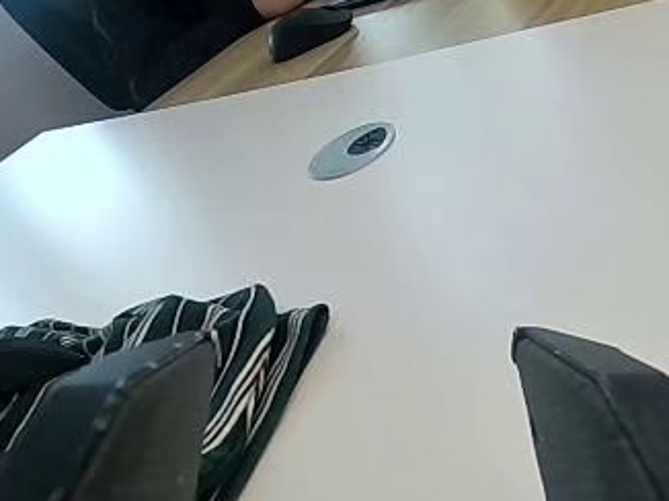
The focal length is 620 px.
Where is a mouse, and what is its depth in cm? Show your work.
Pixel: (302, 29)
Edges: (270, 45), (344, 10)
Apparent span = √((344 − 270)² + (45 − 10)²) = 82 px
Physical span ≈ 8.6 cm
Depth = focal length × physical span ÷ apparent span = 620 × 8.6 ÷ 82 = 65.0 cm
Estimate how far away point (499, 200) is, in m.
0.281
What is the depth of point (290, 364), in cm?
25.2
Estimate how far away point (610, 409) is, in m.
0.069
